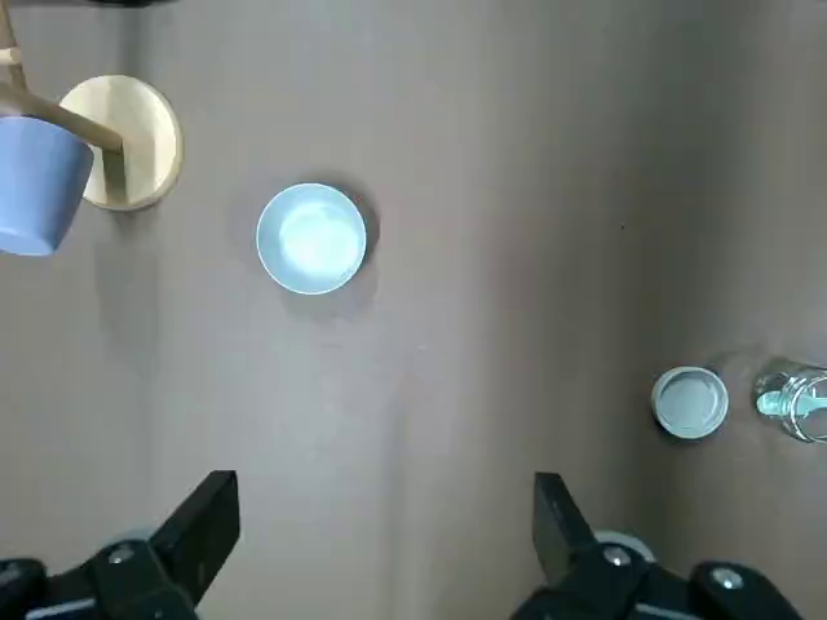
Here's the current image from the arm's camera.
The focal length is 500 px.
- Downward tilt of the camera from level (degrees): 86 degrees
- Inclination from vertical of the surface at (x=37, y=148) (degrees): 47 degrees
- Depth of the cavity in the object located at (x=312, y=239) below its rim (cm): 2.2 cm
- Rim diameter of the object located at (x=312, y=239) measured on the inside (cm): 11.3 cm
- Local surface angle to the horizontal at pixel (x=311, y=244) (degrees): 2 degrees
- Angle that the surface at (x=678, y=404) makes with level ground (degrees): 2 degrees
